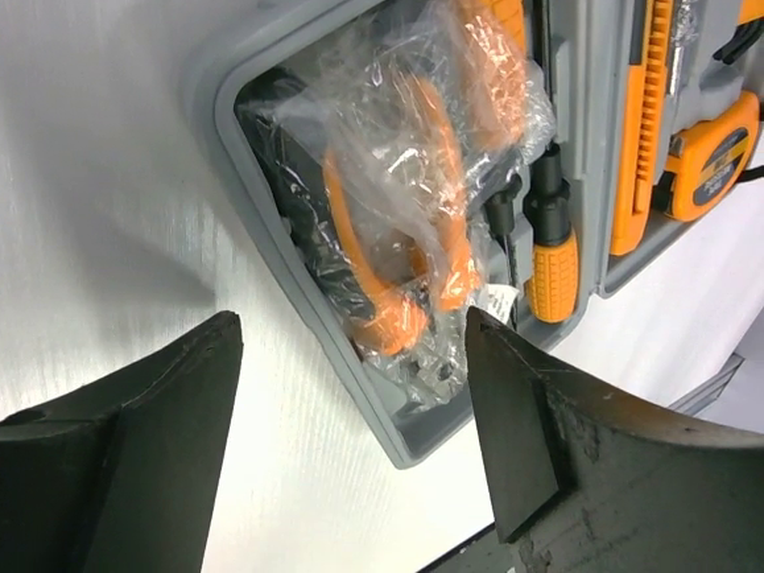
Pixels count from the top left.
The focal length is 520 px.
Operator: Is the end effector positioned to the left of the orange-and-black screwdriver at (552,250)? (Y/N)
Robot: Y
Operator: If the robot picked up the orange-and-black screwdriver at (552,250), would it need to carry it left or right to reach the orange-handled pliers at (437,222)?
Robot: left
